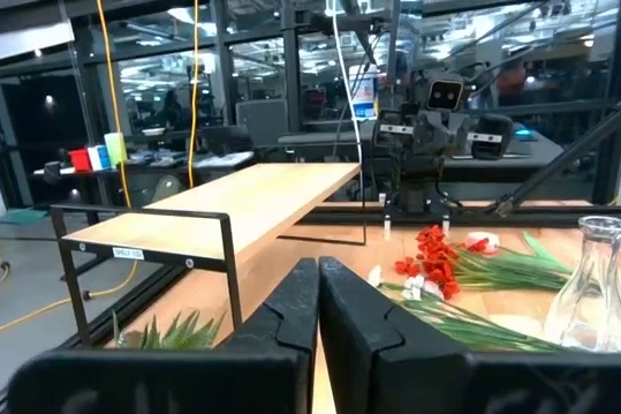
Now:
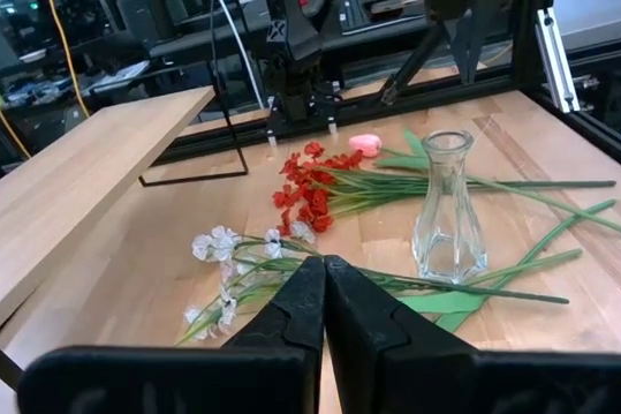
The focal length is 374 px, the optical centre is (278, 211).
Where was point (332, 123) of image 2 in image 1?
[446, 221]
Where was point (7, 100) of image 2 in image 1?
[129, 158]
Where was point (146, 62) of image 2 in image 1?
[251, 153]
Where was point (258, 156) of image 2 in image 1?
[373, 234]
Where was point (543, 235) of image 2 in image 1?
out of view
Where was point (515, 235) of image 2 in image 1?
out of view
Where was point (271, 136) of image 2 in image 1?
[387, 220]
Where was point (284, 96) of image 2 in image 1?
[404, 190]
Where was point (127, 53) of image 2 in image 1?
[236, 143]
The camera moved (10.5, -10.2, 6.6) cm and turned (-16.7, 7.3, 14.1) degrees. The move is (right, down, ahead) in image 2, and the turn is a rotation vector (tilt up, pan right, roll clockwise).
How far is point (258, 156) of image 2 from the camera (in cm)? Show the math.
Match in image 1: (373, 234)
Lens distortion: small
With the camera's turn undone = (373, 234) rotated by (16.7, -7.3, -14.1) degrees = (315, 107)
Disparity in x = 315 - 258 = 57 px
Pixels from centre = 315 - 278 = 37 px
Depth = (focal length * move right - pixels from centre * move ahead) / disparity = (374 * 10.5 - 37 * 6.6) / 57 = (3927 - 244.2) / 57 = 3682.8 / 57 = 64.6 cm
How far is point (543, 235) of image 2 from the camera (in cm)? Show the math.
Match in image 1: out of view, so can't triangulate
Estimated depth: about 34.6 cm
